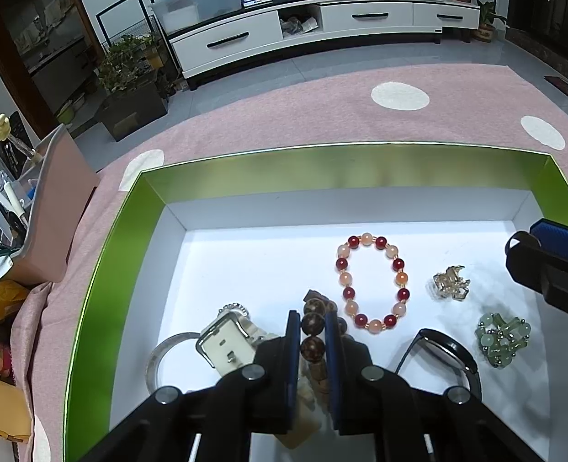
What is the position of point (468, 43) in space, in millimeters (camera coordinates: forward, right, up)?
(1417, 1333, 1461)

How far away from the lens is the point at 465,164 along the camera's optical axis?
0.136 metres

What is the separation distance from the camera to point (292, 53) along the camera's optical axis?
143.9cm

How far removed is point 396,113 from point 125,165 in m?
0.339

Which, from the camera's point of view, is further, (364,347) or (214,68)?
(214,68)

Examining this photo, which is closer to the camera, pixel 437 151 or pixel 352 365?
pixel 352 365

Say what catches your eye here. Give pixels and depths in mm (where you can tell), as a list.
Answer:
- small gold charm [450,283]: 144 mm
- white square watch [224,346]: 111 mm
- shallow open box [343,172]: 158 mm
- silver bangle [160,355]
- black bangle [448,353]

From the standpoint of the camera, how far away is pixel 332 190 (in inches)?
6.75

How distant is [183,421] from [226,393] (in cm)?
1.6

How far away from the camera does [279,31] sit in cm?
128.9

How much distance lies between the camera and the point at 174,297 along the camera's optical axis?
0.640ft

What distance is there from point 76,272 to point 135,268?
15.0 centimetres

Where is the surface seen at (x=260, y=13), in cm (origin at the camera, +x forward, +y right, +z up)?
(117.5, -16.0, 117.0)

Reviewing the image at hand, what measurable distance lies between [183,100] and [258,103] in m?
1.382

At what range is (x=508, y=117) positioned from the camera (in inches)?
9.48

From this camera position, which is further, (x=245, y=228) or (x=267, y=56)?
(x=267, y=56)

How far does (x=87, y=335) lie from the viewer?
0.118 m

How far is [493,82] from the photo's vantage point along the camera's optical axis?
289mm
